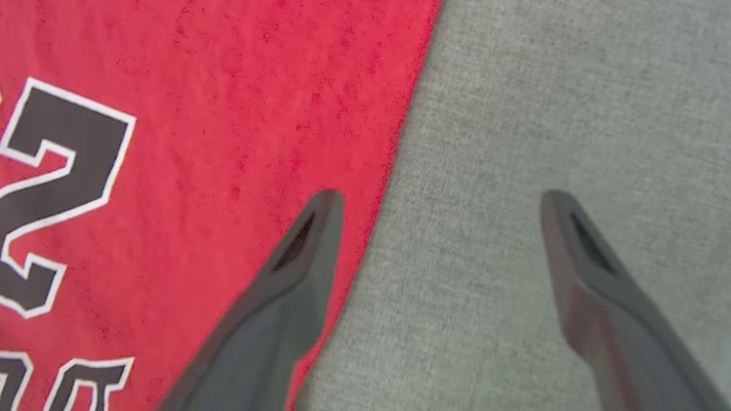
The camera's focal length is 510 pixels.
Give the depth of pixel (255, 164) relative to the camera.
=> 0.179 meters
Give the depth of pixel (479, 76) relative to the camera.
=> 0.167 meters
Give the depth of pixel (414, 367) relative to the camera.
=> 0.180 meters
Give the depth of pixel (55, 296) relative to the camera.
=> 0.195 meters
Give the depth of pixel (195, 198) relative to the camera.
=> 0.183 meters
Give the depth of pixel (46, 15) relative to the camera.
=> 0.185 meters
